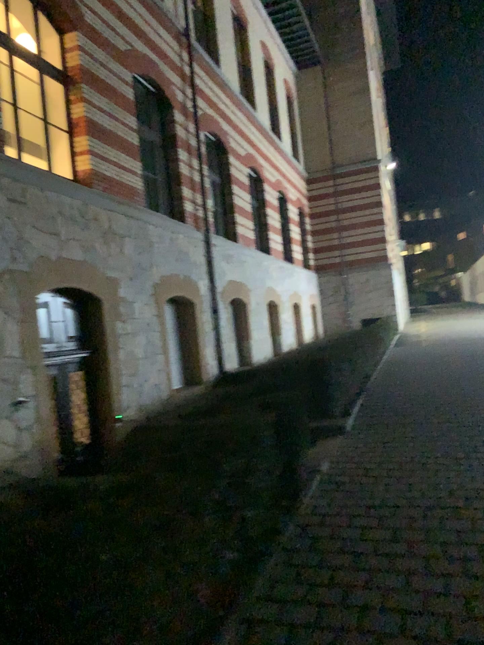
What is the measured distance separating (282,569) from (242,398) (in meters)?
1.72

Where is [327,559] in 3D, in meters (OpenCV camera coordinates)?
(0.52, 1.45, 3.19)

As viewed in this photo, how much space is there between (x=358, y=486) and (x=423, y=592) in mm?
1701

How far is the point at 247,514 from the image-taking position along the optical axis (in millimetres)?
3172

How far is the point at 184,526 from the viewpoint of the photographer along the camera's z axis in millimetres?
2609

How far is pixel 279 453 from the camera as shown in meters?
4.59

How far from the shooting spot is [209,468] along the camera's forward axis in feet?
9.68

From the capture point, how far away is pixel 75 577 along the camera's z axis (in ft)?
5.95

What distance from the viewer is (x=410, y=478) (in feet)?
14.7

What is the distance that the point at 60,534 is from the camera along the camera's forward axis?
6.34ft

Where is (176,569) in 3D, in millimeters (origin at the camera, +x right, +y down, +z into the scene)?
(-304, 1198, 2533)

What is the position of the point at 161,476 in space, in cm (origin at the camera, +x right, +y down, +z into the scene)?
(-38, 77, 259)

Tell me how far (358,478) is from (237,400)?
128 centimetres

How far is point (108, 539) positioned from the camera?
83.0 inches

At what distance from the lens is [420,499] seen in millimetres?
4020
